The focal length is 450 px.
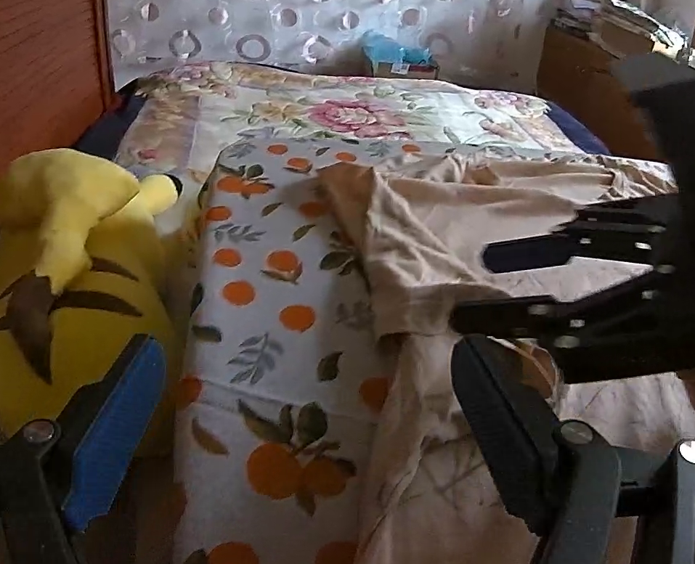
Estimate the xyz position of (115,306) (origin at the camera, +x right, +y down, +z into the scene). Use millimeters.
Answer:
(-198, 26, 351)

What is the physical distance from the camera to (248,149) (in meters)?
0.40

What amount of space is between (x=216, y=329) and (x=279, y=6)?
6.388ft

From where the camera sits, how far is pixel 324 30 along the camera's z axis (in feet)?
5.99

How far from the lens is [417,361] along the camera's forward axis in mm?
227

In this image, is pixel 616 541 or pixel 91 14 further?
pixel 91 14

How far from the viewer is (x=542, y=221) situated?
0.35m

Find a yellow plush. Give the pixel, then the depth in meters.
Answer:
[64, 278], 0.331 meters

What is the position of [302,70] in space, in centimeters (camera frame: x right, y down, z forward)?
(-20.1, -99.1, 193.5)

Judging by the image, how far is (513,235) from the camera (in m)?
0.33

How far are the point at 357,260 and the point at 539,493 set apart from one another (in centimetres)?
22.8

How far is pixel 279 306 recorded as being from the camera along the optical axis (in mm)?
252

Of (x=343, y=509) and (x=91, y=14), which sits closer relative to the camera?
(x=343, y=509)

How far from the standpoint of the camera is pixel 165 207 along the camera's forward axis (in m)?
0.62

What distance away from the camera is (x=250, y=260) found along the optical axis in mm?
277

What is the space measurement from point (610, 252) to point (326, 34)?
6.505ft

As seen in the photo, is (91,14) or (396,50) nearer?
(91,14)

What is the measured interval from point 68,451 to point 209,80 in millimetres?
1301
